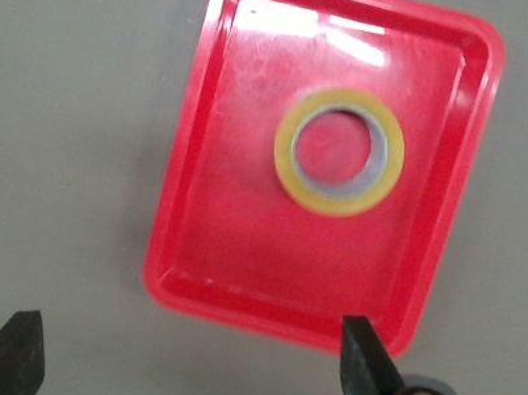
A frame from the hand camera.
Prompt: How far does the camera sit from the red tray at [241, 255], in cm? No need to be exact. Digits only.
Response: 51

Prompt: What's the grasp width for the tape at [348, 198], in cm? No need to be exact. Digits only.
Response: 11

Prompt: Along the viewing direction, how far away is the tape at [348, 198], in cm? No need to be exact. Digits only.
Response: 45

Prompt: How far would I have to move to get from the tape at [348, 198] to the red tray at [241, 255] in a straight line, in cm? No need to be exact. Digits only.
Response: 13

